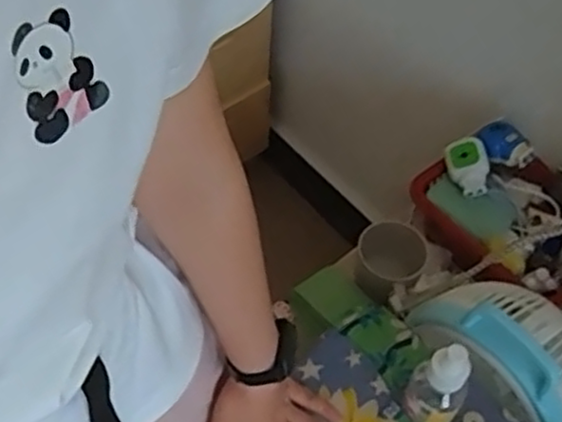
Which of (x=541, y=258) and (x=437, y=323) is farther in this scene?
(x=541, y=258)

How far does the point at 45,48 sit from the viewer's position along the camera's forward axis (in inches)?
9.93

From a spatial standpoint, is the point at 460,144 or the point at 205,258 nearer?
the point at 205,258

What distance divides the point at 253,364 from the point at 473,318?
0.867 feet

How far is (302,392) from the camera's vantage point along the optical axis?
64.3cm

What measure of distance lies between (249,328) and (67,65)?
291 millimetres

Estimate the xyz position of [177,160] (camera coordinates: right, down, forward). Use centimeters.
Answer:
(-6.0, -2.9, 41.0)

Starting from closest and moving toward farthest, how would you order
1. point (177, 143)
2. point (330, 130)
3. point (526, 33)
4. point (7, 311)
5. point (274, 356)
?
point (7, 311) < point (177, 143) < point (274, 356) < point (526, 33) < point (330, 130)

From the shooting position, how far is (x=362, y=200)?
1.328 m

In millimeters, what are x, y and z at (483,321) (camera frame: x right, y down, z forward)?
(195, 106, 696)

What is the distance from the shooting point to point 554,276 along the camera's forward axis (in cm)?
89.5

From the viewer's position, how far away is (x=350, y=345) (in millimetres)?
683

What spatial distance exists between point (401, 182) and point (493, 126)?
0.275 m

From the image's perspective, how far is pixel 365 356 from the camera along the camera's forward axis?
67.7 centimetres

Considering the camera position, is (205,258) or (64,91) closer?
(64,91)

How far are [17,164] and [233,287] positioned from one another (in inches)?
9.40

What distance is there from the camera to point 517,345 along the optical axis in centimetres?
67.7

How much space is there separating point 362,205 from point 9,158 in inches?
43.68

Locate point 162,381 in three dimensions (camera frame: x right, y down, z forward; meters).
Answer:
(-0.079, 0.114, 0.474)

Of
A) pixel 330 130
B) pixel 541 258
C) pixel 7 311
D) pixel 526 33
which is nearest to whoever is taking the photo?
pixel 7 311

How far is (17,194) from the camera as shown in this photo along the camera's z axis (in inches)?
10.67

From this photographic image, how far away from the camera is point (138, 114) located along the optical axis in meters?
0.298

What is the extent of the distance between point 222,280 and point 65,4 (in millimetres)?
261
